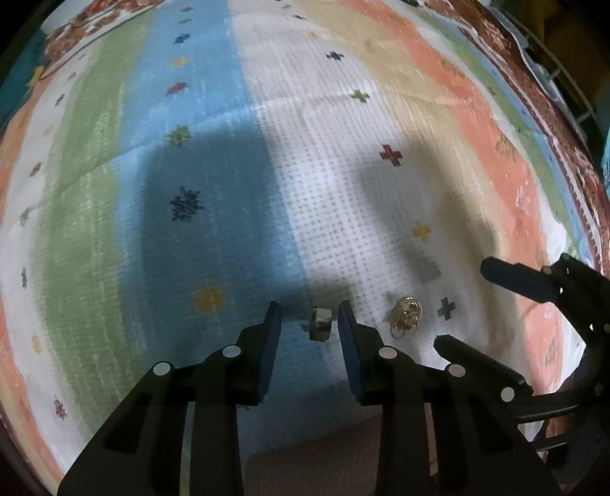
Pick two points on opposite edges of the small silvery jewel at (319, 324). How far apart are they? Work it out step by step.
Real size: about 1.8 cm
Endpoints: (319, 341), (321, 307)
Apparent size = sqrt((321 - 319)^2 + (341 - 307)^2) = 34 px
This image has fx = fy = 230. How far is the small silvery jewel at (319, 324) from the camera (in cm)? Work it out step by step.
Distance = focal length * real size / apparent size = 230 * 1.8 / 34 = 12.2 cm
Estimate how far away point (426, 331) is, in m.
0.14
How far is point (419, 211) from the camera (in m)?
0.15
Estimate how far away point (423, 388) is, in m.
0.06
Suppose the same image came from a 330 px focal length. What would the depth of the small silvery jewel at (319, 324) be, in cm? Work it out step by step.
Distance = focal length * real size / apparent size = 330 * 1.8 / 34 = 17.5 cm
